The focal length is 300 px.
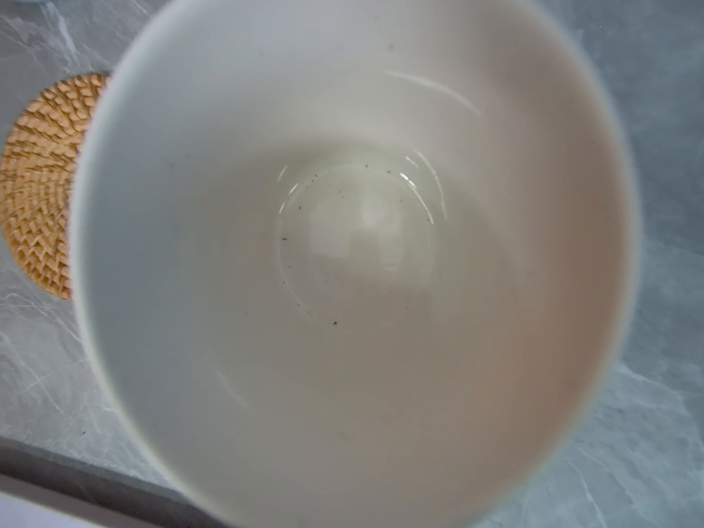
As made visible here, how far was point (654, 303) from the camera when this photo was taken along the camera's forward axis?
0.134m

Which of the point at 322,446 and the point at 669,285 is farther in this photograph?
the point at 669,285

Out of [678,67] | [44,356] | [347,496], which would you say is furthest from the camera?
[44,356]

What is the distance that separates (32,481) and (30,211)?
0.136 metres

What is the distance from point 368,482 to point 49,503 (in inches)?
7.26

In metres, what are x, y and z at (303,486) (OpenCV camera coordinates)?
(-0.011, 0.048, 0.069)

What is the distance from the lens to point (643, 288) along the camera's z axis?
0.440 ft

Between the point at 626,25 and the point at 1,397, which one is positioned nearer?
the point at 626,25

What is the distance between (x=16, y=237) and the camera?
14.6cm

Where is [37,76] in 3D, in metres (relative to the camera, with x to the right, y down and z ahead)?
(-0.167, -0.093, 0.148)

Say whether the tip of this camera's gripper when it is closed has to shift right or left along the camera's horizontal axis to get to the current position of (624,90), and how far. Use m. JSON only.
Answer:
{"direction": "right", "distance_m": 0.121}

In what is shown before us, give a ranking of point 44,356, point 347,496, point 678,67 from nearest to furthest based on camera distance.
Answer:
point 347,496, point 678,67, point 44,356

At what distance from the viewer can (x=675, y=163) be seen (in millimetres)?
131

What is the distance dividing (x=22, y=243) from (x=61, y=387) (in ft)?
0.242

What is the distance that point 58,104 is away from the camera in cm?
14.3

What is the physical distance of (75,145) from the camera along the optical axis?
0.143 m

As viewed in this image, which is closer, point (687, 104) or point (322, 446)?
point (322, 446)

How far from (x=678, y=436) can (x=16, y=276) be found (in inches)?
12.95

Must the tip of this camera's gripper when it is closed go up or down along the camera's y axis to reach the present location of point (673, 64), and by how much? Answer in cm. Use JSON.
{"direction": "up", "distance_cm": 12.8}

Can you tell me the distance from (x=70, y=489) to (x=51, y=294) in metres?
0.098

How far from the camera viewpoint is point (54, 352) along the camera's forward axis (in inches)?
6.01

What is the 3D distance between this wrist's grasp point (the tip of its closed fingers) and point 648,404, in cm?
13.8

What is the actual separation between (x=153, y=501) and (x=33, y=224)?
14.7cm

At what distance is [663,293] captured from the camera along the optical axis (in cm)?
13.4

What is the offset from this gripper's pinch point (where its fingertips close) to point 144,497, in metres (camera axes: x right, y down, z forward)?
(-0.105, 0.065, 0.055)

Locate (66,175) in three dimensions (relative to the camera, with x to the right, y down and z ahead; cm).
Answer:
(-14.6, -4.2, 14.4)

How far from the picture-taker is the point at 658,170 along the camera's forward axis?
0.132 m
